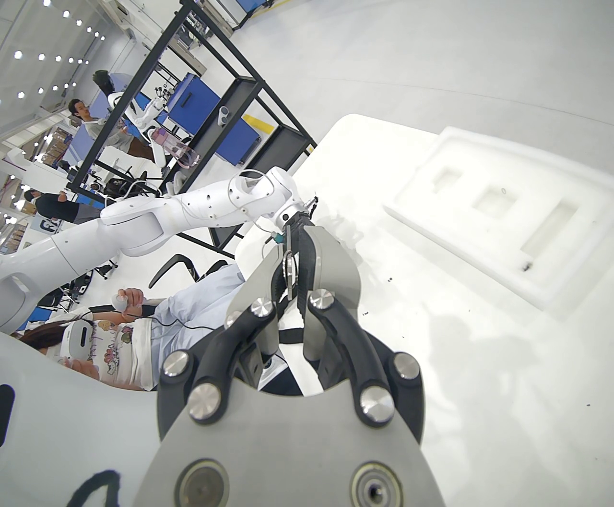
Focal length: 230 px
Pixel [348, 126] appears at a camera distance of 2.2 feet.
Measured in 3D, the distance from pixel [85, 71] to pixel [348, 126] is 22.3 feet.
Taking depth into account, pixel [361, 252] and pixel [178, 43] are 19.6 feet apart.
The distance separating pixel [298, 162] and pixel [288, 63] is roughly 6.3 feet.
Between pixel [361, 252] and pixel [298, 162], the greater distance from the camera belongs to pixel [298, 162].
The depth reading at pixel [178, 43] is 14.0 feet.
